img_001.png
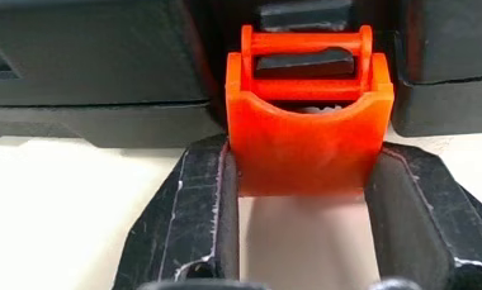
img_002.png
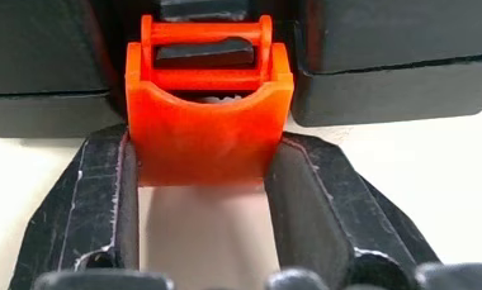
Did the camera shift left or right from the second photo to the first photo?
left
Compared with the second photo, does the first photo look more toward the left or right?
left
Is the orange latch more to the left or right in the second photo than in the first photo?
left
